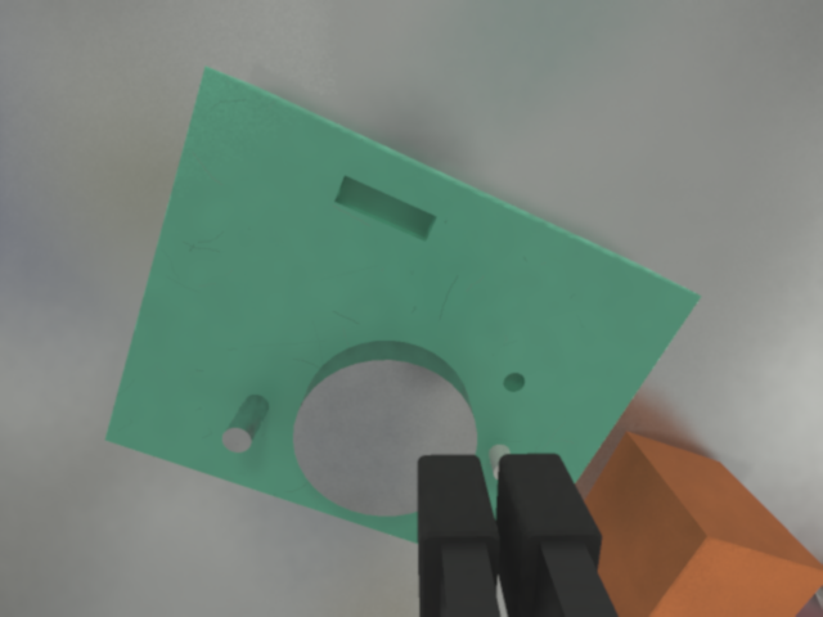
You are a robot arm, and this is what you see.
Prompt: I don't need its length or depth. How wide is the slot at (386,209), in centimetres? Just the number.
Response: 0.7

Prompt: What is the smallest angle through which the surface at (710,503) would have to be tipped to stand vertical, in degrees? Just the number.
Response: 0

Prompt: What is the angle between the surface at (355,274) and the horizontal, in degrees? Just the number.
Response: 0

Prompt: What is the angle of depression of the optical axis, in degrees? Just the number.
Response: 71

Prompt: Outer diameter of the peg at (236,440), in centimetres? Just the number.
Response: 0.7

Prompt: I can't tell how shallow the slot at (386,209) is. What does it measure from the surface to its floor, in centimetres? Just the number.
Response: 0.6

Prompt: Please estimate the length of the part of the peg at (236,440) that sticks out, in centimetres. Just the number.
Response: 1.7

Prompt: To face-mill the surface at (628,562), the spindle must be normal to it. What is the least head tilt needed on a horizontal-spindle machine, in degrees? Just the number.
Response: 0

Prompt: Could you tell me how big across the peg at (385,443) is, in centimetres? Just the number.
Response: 4.9

